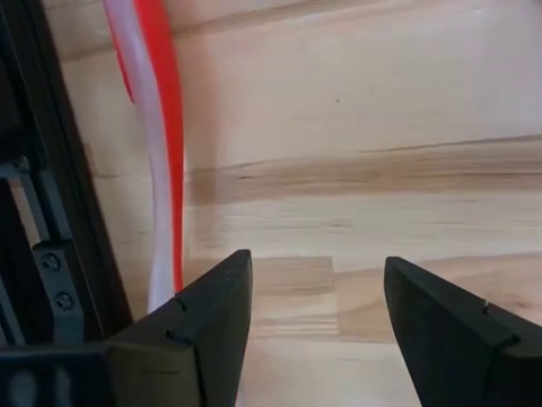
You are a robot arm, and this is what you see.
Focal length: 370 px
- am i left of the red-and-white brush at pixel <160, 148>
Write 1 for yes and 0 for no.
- 0
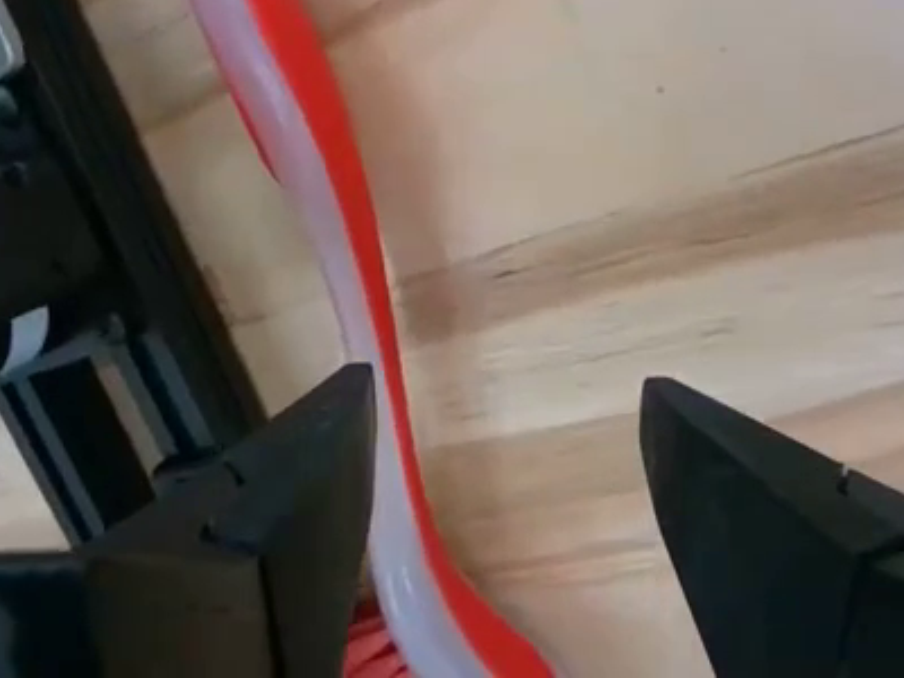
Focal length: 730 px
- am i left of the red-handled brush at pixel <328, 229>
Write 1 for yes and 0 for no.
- 0
